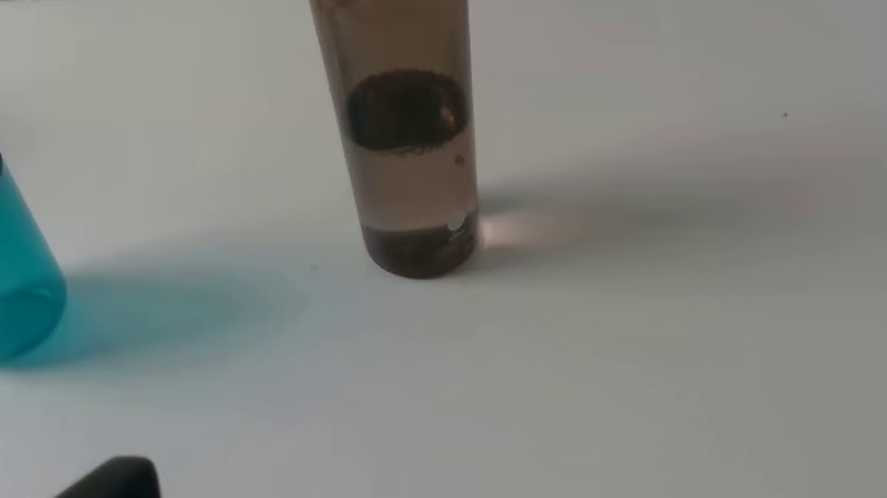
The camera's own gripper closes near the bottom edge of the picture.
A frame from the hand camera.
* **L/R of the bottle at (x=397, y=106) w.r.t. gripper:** left
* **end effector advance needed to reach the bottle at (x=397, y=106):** 0.30 m
